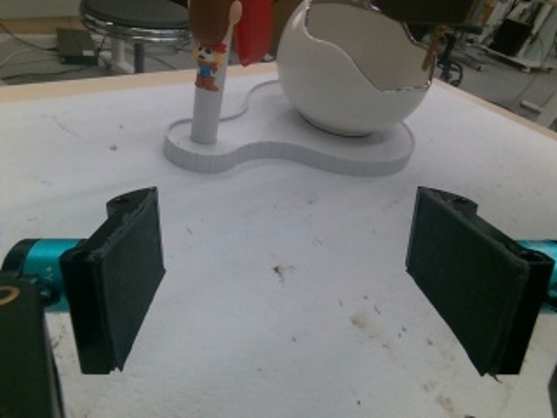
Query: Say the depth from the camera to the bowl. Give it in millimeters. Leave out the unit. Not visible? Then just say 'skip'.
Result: 287
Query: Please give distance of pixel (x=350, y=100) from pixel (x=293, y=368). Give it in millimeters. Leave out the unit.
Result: 208
